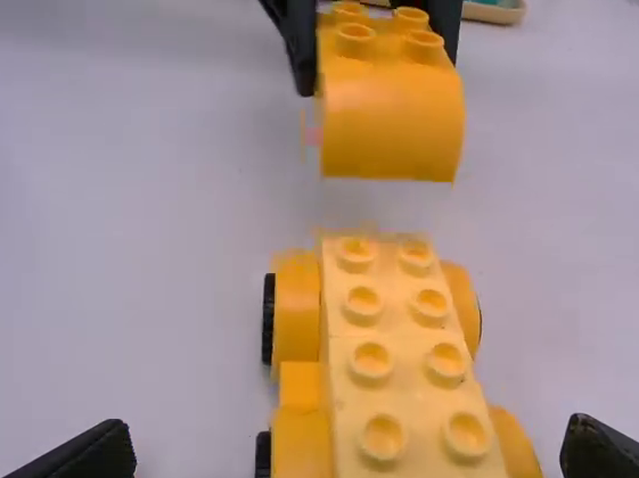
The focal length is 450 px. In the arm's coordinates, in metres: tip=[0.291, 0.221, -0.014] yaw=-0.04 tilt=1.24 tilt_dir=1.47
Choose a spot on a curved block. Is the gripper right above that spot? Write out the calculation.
Curved block: at (390, 120)
Going straight down, the gripper lands at: (346, 442)
Gap right in the picture ~ 0.004 m
Gap up in the picture ~ 0.057 m
Picture right, in the arm's axes = (cos(yaw), sin(yaw)) = (cos(-0.04), sin(-0.04)) = (0.999, -0.040)
Picture up, in the arm's axes = (-sin(yaw), cos(yaw)) = (0.040, 0.999)
Move = gap right * picture right + gap up * picture up = 0.004 * (0.999, -0.040) + 0.057 * (0.040, 0.999) = (0.006, 0.057) m
New position = tip + move = (0.291, 0.221) + (0.006, 0.057) = (0.297, 0.278) m
Length of the move = sqrt(0.006**2 + 0.057**2) = 0.057 m
Lined up (within 0.02 m)? 0.057 >= 0.02, so no
